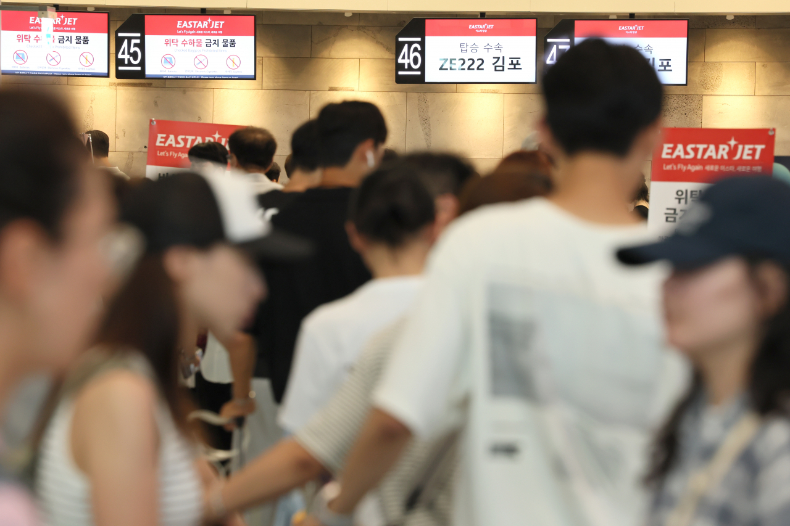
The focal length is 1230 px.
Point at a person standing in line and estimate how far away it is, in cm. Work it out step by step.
Pixel: (324, 229)
Edges: (274, 395), (364, 103)
Apparent size = √((364 - 274)² + (395 - 103)²) = 306 px
Real size ≈ 86.6 cm
Distance from the camera = focal length · real size / apparent size = 1230 · 86.6 / 306 = 348.1 cm
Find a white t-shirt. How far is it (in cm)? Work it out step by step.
Pixel: (340, 342)
Edges: (279, 421), (402, 275)
Apparent size = √((402 - 279)² + (421 - 275)²) = 191 px
Real size ≈ 40.3 cm
Distance from the camera = focal length · real size / apparent size = 1230 · 40.3 / 191 = 259.5 cm
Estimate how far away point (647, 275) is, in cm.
195.4
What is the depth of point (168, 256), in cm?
205.7
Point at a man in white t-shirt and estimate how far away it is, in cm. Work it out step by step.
Pixel: (376, 296)
Edges: (284, 427), (452, 156)
Apparent size = √((452 - 284)² + (427 - 156)²) = 319 px
Real size ≈ 67.2 cm
Distance from the camera = focal length · real size / apparent size = 1230 · 67.2 / 319 = 259.1 cm
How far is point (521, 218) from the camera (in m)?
1.977
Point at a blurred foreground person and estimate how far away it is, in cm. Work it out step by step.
Pixel: (361, 371)
Edges: (358, 523), (425, 153)
Apparent size = √((425 - 358)² + (523 - 153)²) = 376 px
Real size ≈ 69.1 cm
Distance from the camera = focal length · real size / apparent size = 1230 · 69.1 / 376 = 226.0 cm
